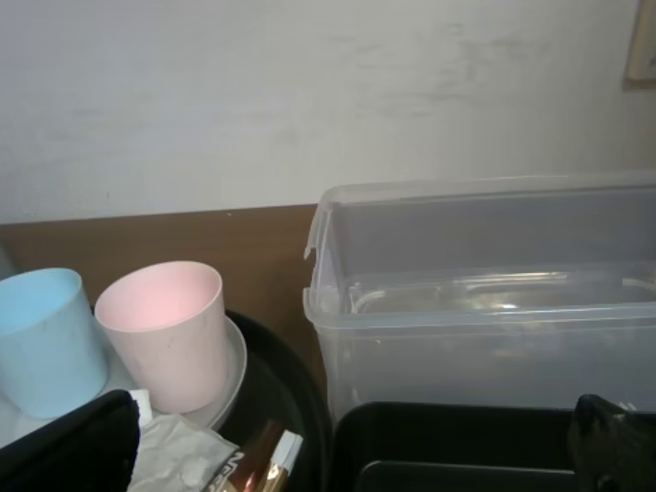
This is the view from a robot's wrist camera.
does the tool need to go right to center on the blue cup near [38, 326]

No.

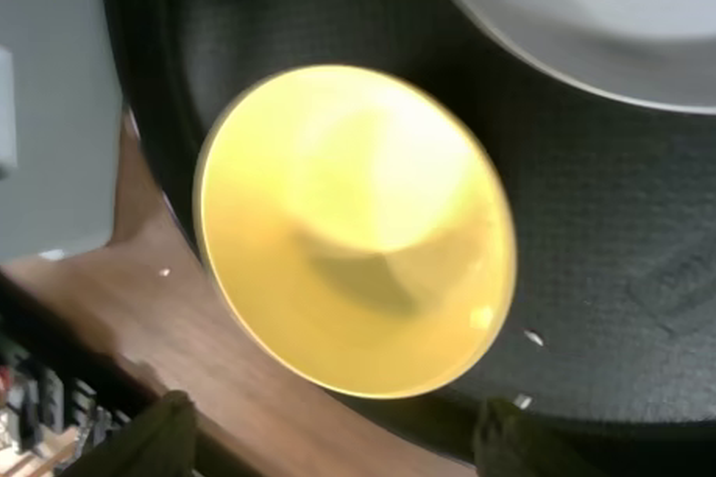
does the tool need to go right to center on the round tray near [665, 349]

Yes.

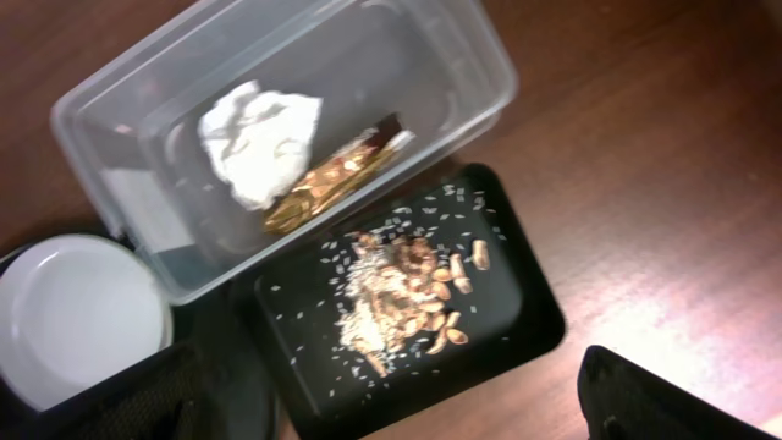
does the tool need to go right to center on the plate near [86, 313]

No.

